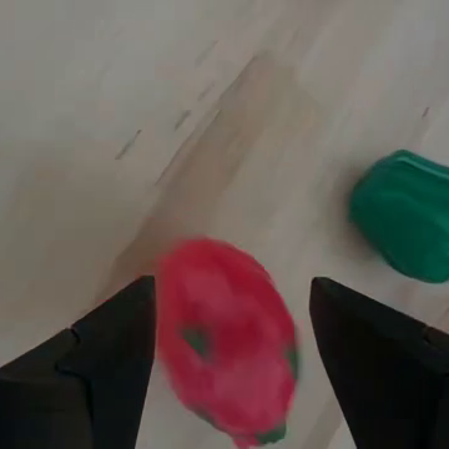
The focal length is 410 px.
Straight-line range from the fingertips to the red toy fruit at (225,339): 0.016 m.
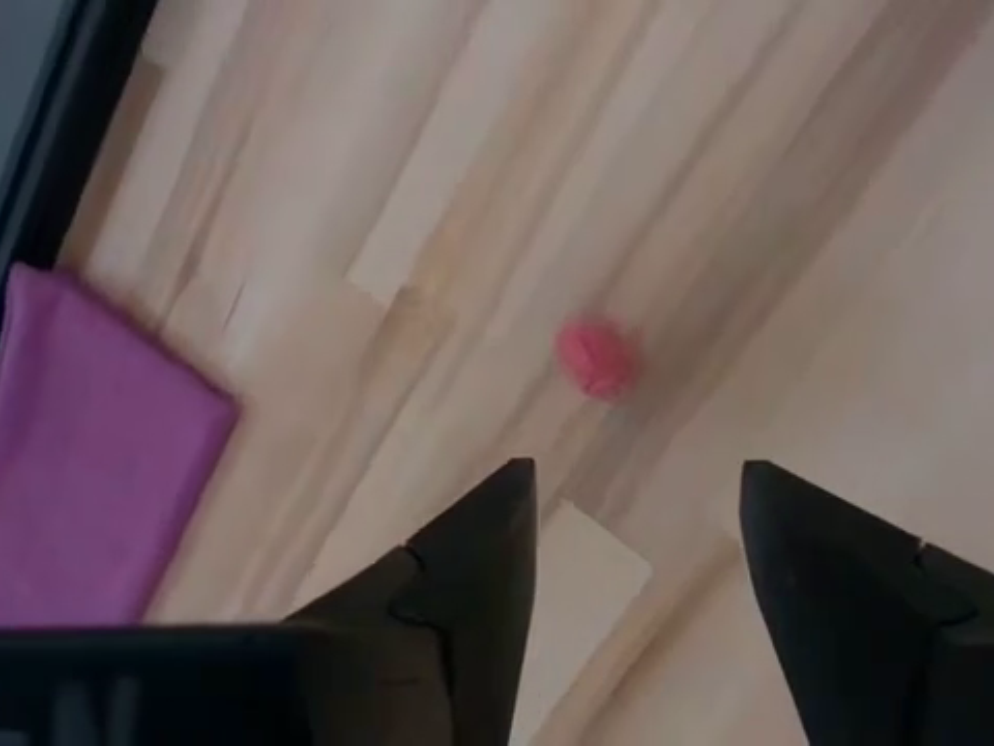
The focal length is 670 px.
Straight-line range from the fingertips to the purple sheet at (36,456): 0.317 m.
